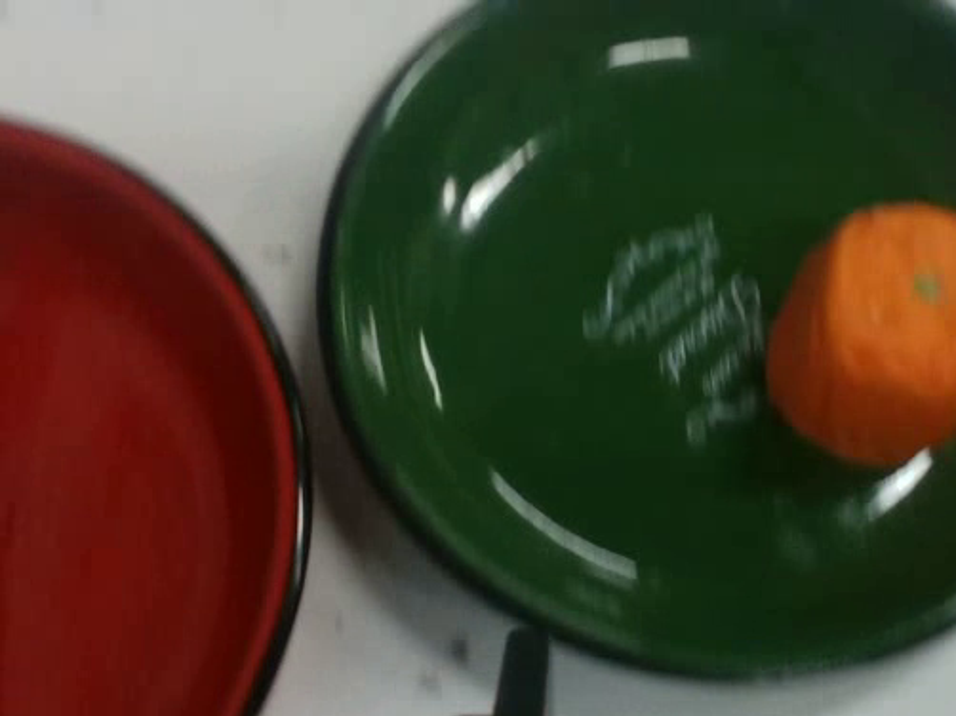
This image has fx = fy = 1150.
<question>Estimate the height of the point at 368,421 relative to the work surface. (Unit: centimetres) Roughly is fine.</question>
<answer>3 cm</answer>
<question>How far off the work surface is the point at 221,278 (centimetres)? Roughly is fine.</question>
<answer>4 cm</answer>
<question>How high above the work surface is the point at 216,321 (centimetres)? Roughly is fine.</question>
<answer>3 cm</answer>
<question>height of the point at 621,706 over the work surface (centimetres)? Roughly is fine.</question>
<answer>0 cm</answer>
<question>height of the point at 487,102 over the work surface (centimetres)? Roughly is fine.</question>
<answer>2 cm</answer>
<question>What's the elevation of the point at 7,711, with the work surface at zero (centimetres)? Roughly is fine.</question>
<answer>0 cm</answer>
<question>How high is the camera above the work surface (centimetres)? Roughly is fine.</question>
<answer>31 cm</answer>
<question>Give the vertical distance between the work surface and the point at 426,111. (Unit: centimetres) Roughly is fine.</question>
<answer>3 cm</answer>
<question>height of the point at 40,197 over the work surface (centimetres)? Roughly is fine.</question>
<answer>3 cm</answer>
